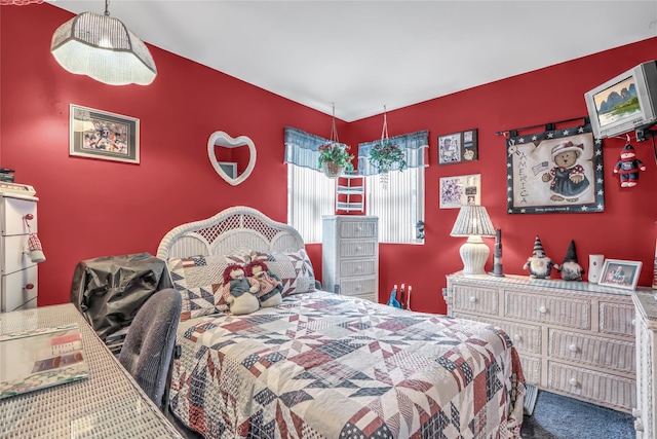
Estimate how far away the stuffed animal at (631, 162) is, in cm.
239.8
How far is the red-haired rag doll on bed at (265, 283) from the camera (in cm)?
245.1
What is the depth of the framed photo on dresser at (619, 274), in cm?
235.4
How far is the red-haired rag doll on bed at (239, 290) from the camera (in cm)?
229.1
